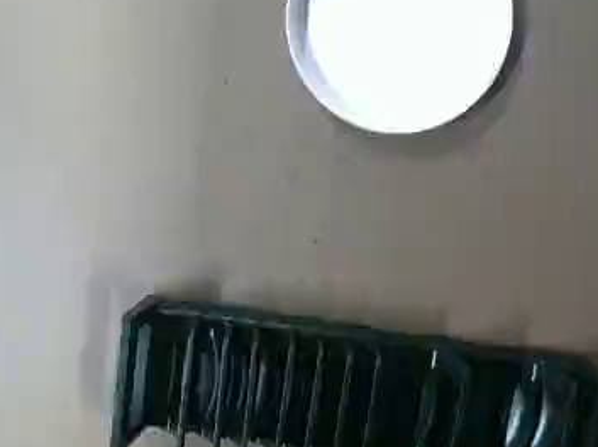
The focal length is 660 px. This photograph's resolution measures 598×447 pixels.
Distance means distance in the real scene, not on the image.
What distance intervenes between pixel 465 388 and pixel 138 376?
26.9cm

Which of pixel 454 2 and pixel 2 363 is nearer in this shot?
pixel 454 2

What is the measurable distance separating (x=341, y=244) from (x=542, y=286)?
18.2cm

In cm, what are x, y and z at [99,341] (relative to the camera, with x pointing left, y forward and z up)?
(18.0, 59.4, -10.7)

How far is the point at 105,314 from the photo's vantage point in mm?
592

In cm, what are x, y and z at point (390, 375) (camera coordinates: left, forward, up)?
(-7.7, 54.6, -12.8)

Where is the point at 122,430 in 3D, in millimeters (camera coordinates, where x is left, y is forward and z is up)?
(142, 528, -168)

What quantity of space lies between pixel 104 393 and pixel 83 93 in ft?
0.881

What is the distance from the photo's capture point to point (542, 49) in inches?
21.80

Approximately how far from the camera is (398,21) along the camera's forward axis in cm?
55.7

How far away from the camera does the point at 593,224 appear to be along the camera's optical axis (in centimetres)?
56.4

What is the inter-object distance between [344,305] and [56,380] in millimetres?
272

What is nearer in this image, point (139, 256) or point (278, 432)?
point (278, 432)

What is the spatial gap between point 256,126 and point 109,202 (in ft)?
0.479

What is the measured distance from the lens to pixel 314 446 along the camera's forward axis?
1.815 feet

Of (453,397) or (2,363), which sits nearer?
(453,397)

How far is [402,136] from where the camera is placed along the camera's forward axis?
56.6 centimetres

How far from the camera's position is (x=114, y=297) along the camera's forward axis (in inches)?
23.23

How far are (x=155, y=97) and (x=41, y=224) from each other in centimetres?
15.2

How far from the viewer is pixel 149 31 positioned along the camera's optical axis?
1.861ft

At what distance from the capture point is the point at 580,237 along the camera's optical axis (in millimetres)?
565
